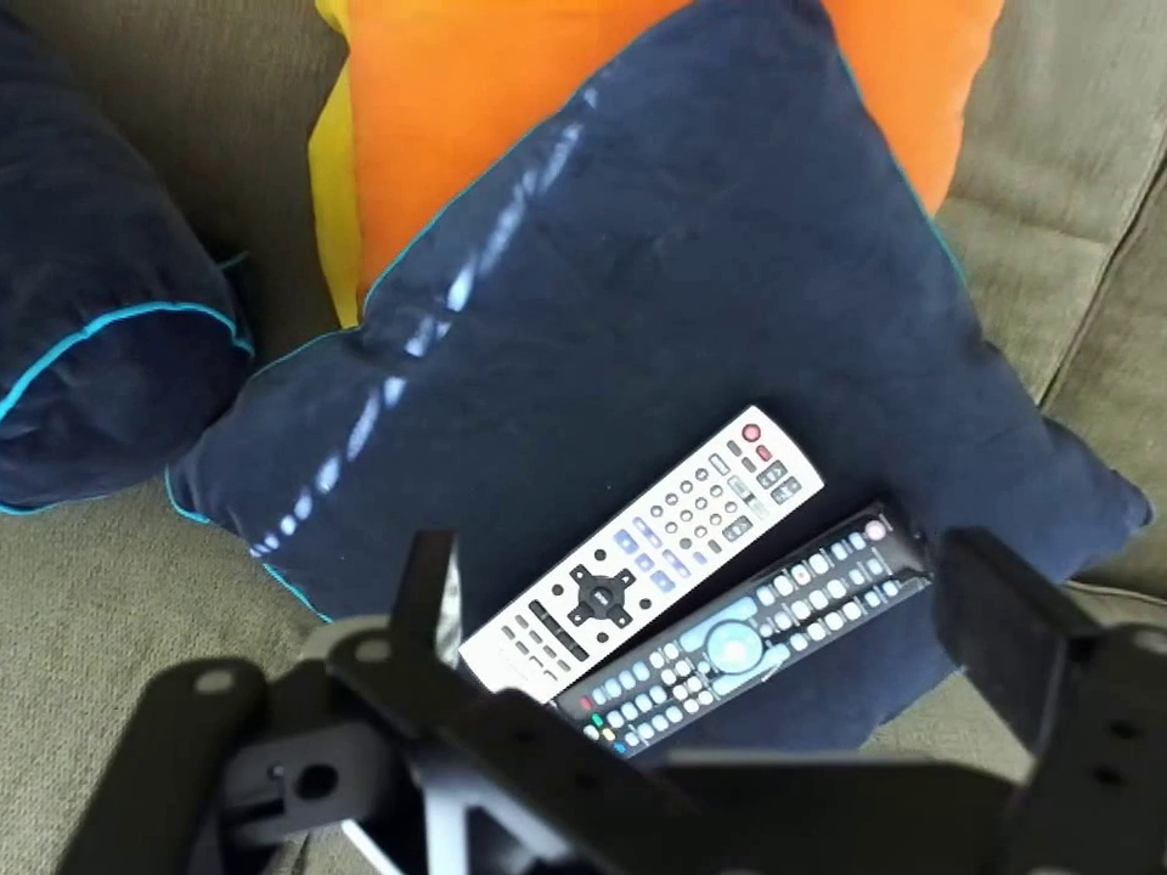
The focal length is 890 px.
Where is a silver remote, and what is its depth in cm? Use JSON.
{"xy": [745, 478], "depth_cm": 40.2}
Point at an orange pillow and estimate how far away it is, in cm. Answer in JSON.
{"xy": [463, 71], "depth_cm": 48.3}
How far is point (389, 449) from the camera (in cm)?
43.5
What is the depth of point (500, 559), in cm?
44.1
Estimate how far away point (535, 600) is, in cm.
43.2
